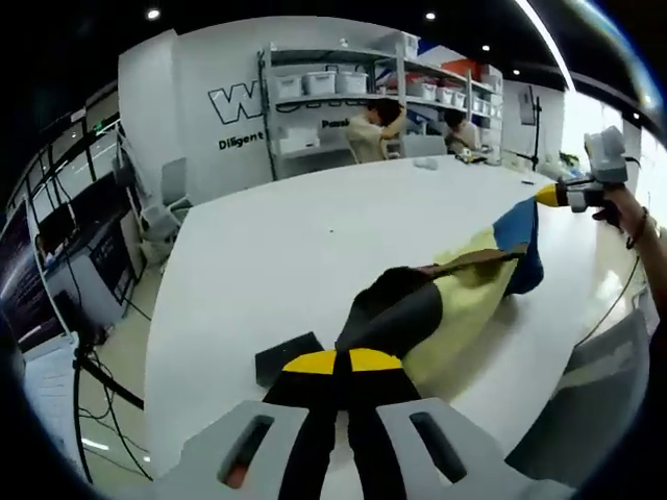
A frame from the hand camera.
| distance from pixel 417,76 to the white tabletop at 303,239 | 3628 mm |
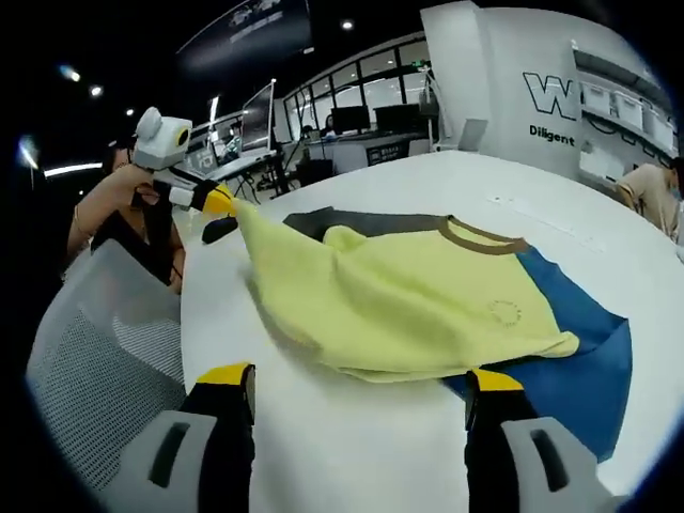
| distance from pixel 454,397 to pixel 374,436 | 61 mm |
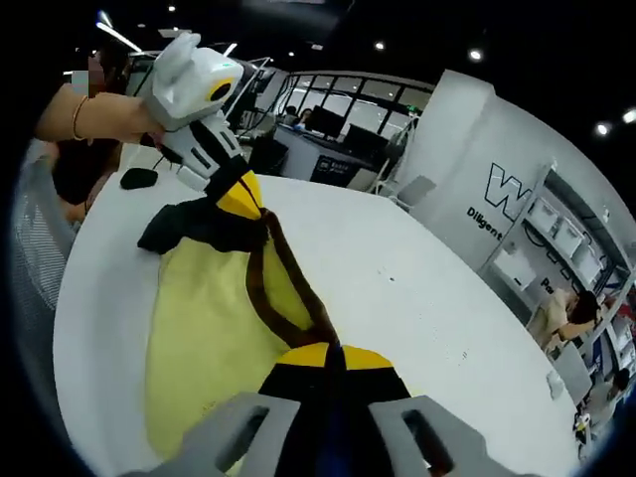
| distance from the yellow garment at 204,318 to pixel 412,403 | 216 mm |
